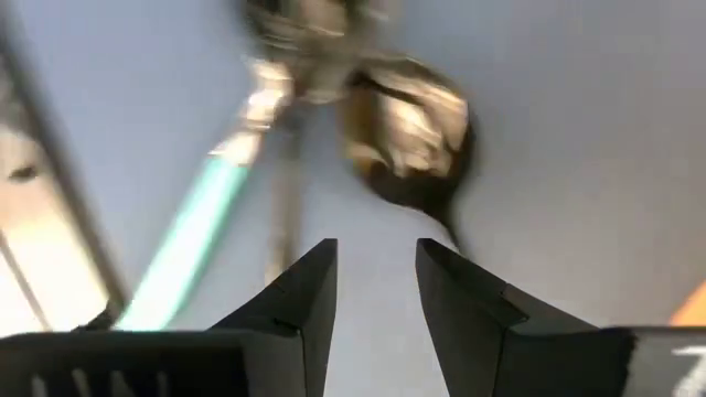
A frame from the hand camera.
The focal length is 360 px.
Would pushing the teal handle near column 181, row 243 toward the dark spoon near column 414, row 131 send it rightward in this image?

Yes

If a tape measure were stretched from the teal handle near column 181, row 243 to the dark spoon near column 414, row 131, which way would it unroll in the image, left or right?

Right

